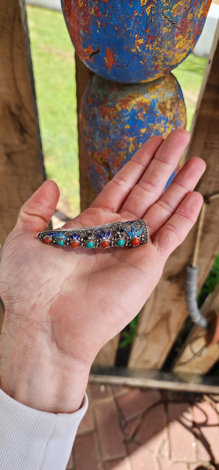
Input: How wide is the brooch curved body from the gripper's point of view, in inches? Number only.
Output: 0.6
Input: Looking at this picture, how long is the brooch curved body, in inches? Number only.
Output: 2.9
